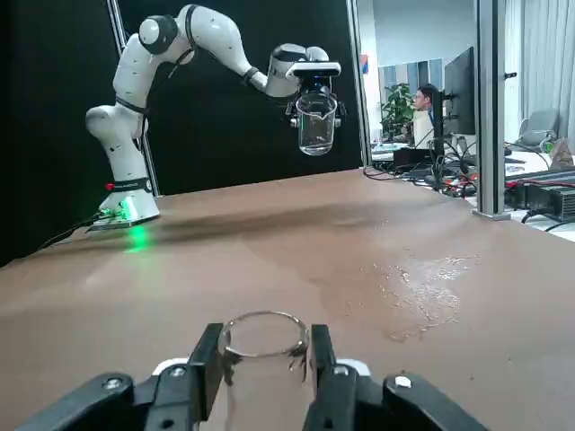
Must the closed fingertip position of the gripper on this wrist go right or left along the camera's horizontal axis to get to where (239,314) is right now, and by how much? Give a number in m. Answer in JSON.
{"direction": "left", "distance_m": 0.057}

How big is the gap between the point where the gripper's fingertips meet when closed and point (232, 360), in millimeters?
26

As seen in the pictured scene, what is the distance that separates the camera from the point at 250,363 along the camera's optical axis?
0.130 meters

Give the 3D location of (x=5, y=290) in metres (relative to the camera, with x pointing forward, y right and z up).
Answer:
(0.694, -0.568, -0.148)

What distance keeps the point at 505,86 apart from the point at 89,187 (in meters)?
1.336

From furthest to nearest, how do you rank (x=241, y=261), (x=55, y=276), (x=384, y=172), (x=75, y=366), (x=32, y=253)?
(x=384, y=172) > (x=32, y=253) > (x=55, y=276) > (x=241, y=261) > (x=75, y=366)

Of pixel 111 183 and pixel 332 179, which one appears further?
pixel 332 179

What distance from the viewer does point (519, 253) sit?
53.2 centimetres

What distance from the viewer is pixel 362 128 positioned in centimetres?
185.0

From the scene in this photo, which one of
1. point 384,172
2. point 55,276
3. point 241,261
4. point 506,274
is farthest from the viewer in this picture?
point 384,172

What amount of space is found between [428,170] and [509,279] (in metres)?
1.004

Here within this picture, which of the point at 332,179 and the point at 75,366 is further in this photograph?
the point at 332,179

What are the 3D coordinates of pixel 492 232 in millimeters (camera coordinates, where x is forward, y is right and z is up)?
(643, 380, -28)

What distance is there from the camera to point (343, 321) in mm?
411

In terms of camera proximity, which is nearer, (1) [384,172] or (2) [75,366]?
(2) [75,366]

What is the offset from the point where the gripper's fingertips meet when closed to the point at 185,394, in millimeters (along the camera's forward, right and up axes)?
(-60, -20, 5)

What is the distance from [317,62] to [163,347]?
2.173ft

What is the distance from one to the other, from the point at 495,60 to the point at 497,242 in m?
0.351

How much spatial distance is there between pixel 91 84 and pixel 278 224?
109.0 centimetres

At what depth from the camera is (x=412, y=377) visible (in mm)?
102

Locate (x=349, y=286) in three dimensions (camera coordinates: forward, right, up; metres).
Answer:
(0.501, 0.087, -0.101)

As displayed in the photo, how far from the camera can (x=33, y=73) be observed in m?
1.110

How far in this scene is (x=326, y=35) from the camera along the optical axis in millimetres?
1729

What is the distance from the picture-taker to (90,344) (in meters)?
0.438

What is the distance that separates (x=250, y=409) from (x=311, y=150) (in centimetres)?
70.3

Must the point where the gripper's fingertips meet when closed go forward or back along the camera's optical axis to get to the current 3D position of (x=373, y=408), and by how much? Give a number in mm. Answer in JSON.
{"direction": "back", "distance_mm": 58}

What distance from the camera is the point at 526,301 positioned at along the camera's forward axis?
1.308 ft
